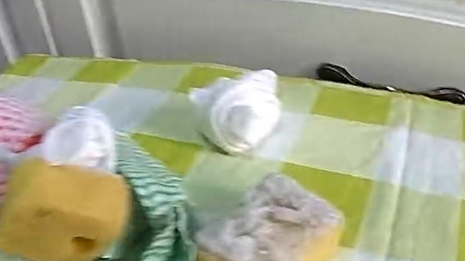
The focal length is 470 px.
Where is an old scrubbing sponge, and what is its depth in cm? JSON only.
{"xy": [63, 214], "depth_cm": 18.9}
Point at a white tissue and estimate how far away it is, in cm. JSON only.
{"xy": [239, 113], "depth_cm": 27.4}
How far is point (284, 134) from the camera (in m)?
0.30
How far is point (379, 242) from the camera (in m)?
0.22
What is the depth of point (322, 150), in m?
0.29
